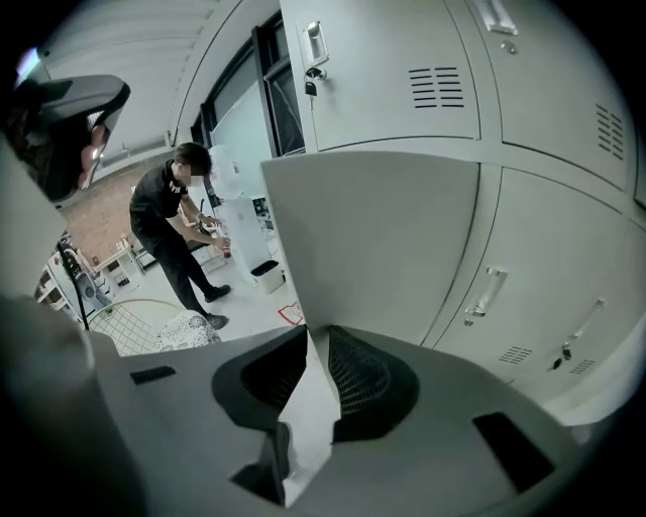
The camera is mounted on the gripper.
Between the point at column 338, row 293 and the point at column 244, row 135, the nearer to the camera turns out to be the point at column 338, row 293.
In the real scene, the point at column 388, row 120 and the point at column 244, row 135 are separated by 1.97 m, point to point.
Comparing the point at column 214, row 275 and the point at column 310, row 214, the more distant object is the point at column 214, row 275.
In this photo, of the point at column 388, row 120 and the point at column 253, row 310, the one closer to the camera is the point at column 388, row 120.
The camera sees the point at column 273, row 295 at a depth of 1.36 m.
